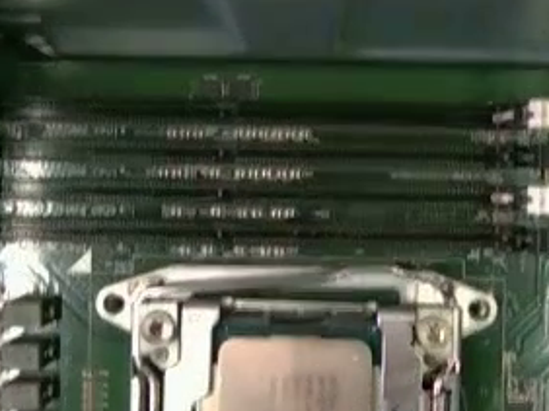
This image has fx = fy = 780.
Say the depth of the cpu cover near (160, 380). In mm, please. 199 mm
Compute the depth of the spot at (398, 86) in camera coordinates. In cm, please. 19.7 cm
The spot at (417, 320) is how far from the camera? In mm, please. 194 mm
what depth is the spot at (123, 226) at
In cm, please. 20.1 cm
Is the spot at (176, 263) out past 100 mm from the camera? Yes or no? yes
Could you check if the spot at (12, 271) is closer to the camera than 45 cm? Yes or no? yes
